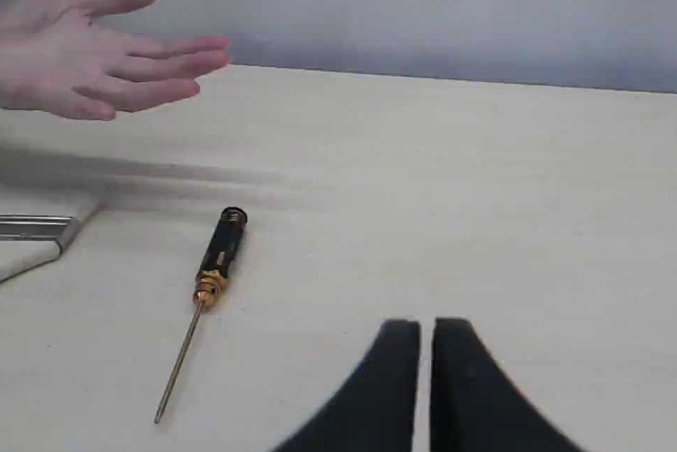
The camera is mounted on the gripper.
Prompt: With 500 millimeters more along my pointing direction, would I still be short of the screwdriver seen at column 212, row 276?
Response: no

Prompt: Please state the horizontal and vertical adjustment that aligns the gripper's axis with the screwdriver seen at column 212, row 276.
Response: 12.2 centimeters to the left, then 9.3 centimeters down

